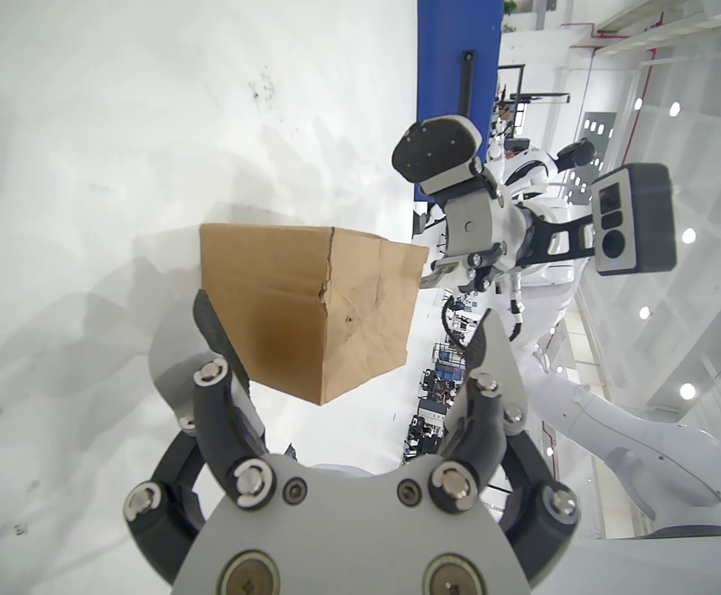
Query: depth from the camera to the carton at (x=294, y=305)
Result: 12.2 centimeters.
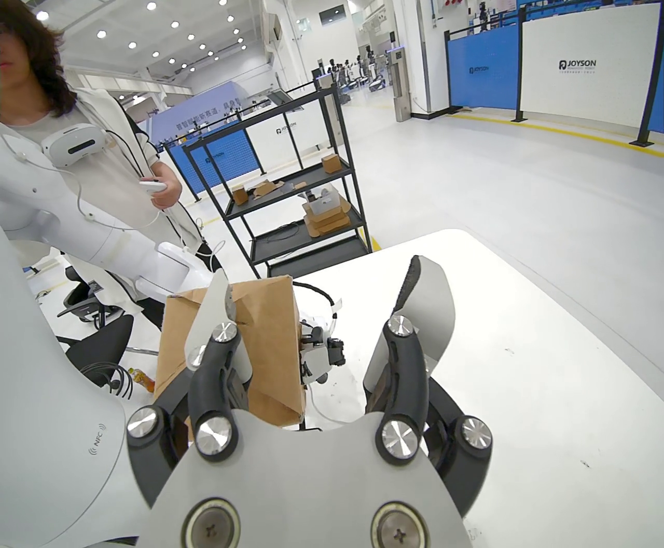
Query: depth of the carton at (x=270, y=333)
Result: 14.0 centimeters.
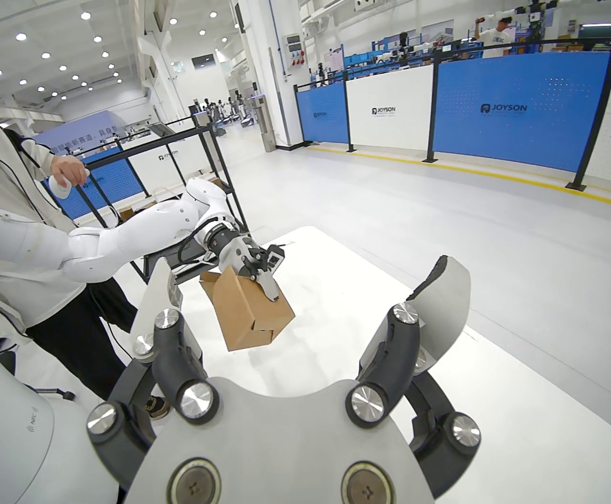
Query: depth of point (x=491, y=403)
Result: 34.1 centimeters.
